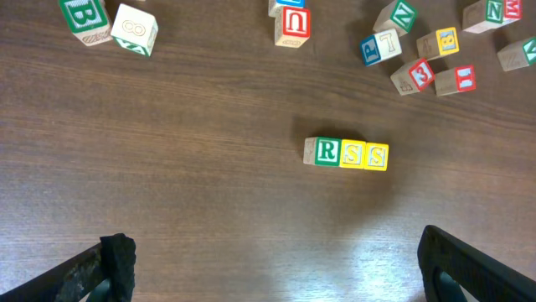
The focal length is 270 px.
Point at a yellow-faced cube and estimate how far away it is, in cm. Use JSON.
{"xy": [353, 150], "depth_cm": 29.9}
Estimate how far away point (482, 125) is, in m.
0.39
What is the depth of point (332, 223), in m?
0.33
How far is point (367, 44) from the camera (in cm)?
31.9
